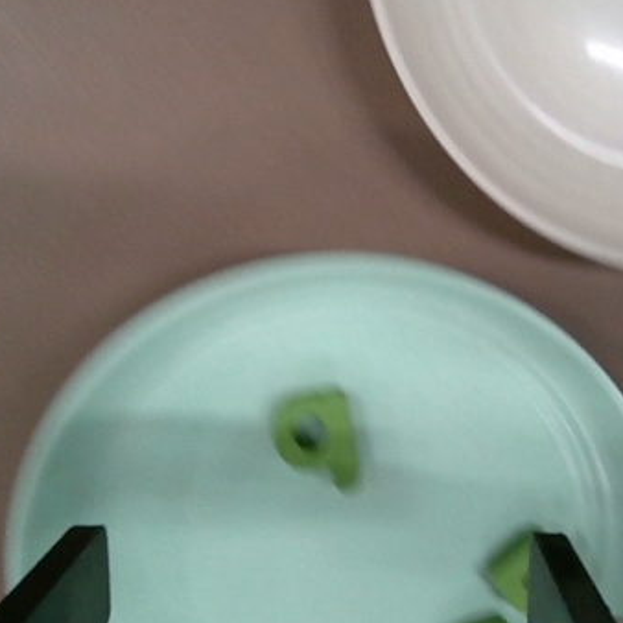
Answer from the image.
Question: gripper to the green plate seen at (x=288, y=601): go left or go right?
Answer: Left

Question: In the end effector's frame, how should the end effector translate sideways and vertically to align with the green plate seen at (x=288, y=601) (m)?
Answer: Left: 0.015 metres, down: 0.045 metres

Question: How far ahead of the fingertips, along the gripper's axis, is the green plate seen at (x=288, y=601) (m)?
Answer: 0.067 metres

